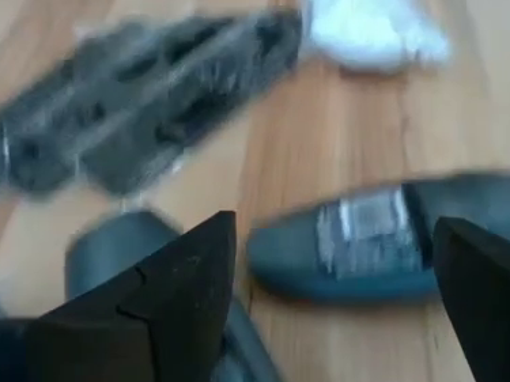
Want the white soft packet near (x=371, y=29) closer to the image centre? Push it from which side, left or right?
Right.
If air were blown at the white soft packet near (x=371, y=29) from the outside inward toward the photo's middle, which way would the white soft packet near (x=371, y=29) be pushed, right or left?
Left.
